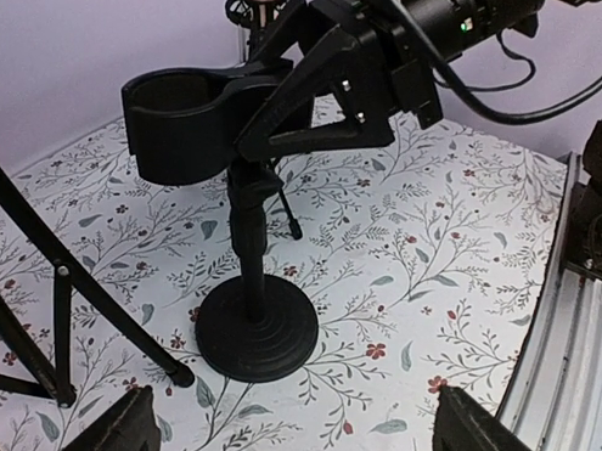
how far past the spot at (453, 44) is the metal rail at (590, 319), depth-wise
A rough figure will do. Reply in plain English.
Seen from the camera, the metal rail at (590, 319) lies further off than the spot at (453, 44) by about 17 centimeters.
What's the range from the camera to the spot at (16, 426)? A rough figure will do. Reply in plain English.
The spot at (16, 426) appears at a camera distance of 27 centimeters.
Please estimate how far the spot at (3, 163) lies from the metal rail at (590, 319). A rough figure will do. Reply in plain English.
The spot at (3, 163) and the metal rail at (590, 319) sit about 84 centimeters from each other.
the spot at (345, 368) further than 20 centimeters from cam
(Y/N)
Y
Now determine: the spot at (355, 366) or the spot at (541, 216), which is farther from the camera? Reply in plain English.
Seen from the camera, of the spot at (355, 366) and the spot at (541, 216) the further one is the spot at (541, 216).
